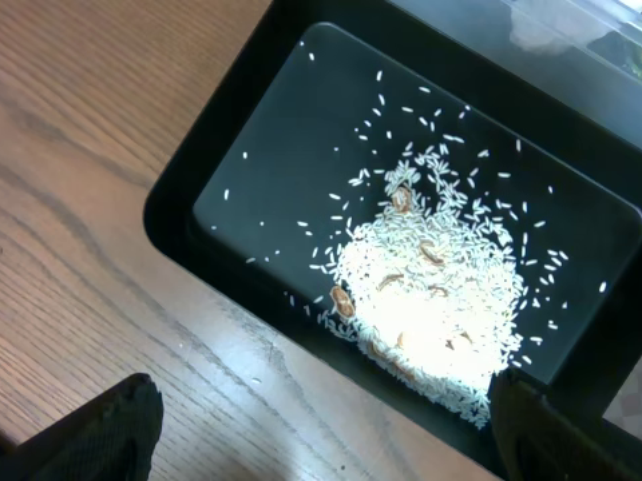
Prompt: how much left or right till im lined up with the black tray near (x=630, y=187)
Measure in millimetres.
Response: 183 mm to the right.

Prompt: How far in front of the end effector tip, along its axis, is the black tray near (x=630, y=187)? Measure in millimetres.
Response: Around 171 mm forward.

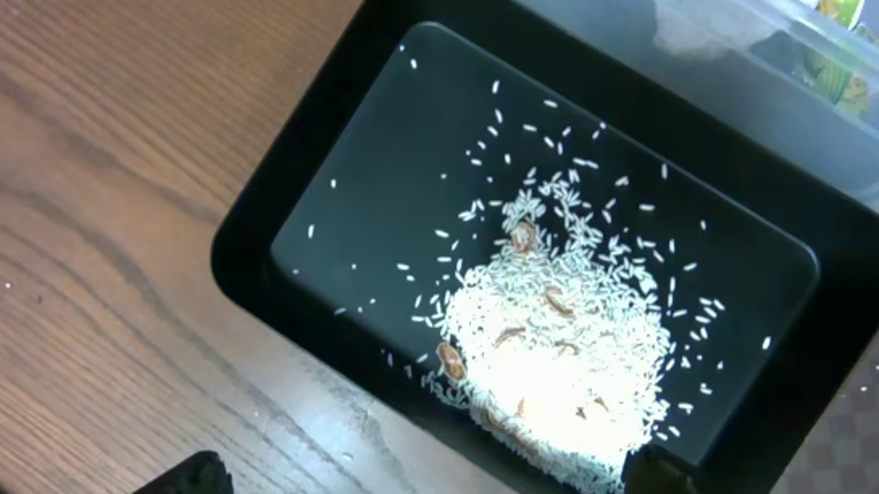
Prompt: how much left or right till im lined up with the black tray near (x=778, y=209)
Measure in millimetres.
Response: 175 mm to the right.

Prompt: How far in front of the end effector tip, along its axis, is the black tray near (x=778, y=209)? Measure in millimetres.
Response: Around 176 mm forward.

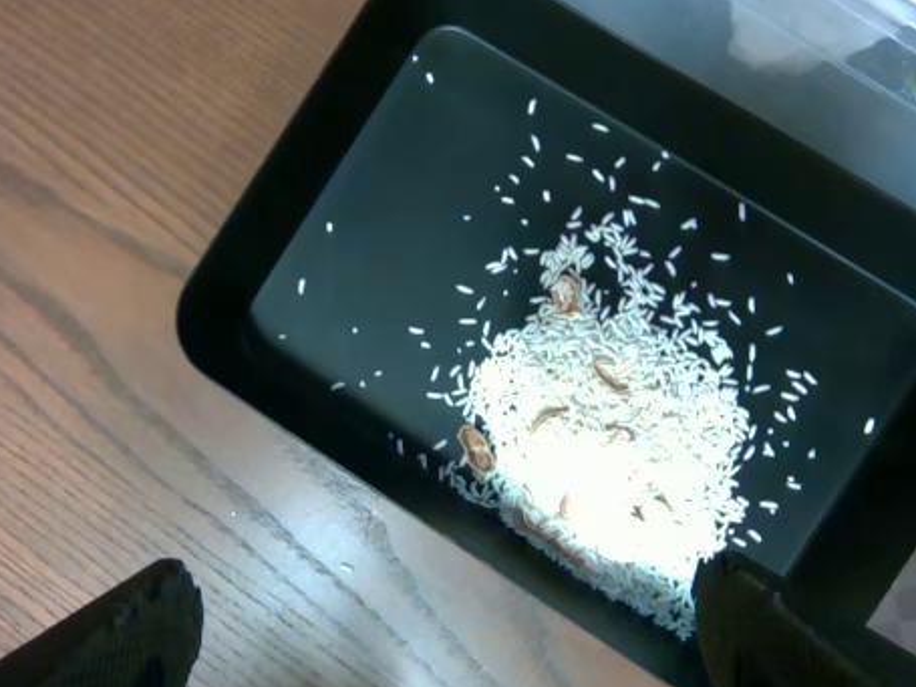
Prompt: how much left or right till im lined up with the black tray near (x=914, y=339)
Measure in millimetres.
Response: 193 mm to the right.

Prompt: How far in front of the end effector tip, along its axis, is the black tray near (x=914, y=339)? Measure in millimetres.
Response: Around 170 mm forward.

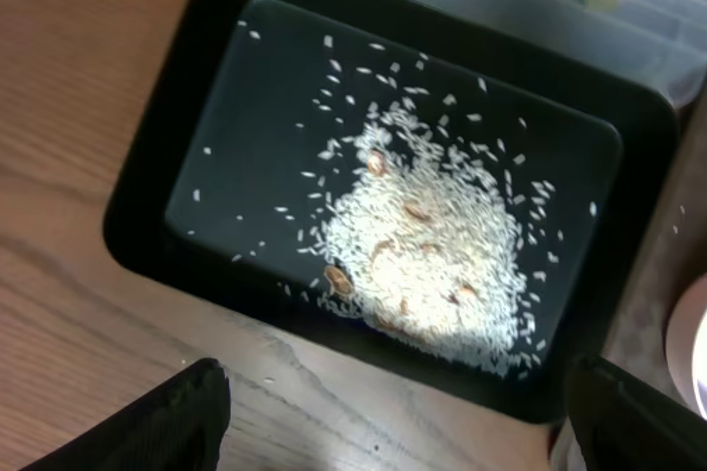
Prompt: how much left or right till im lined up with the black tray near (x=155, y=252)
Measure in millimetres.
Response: 141 mm to the left.

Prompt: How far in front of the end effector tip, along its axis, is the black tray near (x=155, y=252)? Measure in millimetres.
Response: Around 162 mm forward.

